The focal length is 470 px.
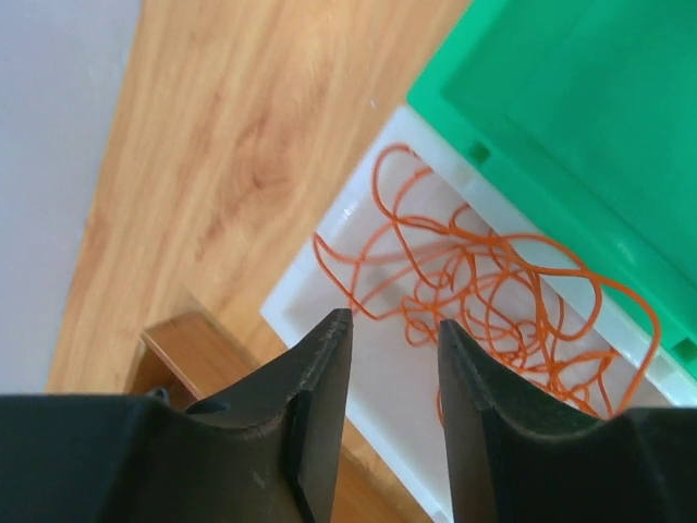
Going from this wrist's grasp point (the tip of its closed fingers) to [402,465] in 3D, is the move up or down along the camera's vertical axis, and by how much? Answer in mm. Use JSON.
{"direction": "down", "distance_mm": 68}

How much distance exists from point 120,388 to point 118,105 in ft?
0.855

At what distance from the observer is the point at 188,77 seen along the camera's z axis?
1.109 feet

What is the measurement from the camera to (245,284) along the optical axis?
0.348 metres

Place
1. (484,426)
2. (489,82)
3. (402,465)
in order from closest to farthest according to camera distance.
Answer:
(484,426) < (489,82) < (402,465)

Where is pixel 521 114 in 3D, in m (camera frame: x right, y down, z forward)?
(0.081, -0.069, 0.213)

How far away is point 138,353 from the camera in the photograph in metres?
0.351

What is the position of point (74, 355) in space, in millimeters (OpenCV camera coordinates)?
(-279, 97, 508)

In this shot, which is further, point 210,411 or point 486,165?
point 486,165

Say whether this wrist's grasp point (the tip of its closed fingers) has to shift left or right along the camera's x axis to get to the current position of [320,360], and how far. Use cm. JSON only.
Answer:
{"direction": "left", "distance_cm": 2.0}

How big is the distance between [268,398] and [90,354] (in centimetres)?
47.8

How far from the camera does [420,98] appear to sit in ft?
0.534

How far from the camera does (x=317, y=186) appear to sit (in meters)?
0.295

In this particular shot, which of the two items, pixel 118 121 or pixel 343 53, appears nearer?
pixel 343 53

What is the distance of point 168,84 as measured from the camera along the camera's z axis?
0.351m

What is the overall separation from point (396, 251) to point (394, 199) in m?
0.076

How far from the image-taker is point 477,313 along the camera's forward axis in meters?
0.246

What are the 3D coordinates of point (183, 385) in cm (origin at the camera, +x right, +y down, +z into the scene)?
(-11.8, 9.0, 35.2)

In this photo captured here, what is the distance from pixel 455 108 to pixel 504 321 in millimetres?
124

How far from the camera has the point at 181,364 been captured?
33.3 centimetres

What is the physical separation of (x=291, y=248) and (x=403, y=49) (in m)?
0.142

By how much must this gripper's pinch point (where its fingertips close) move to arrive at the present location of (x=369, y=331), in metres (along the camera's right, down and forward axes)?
(-0.003, 0.016, 0.095)

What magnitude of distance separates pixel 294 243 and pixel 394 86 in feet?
0.390

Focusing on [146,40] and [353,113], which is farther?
[146,40]

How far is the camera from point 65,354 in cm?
51.7

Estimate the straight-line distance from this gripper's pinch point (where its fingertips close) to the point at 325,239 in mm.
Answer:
64

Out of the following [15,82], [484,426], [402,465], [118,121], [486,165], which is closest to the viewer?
[484,426]
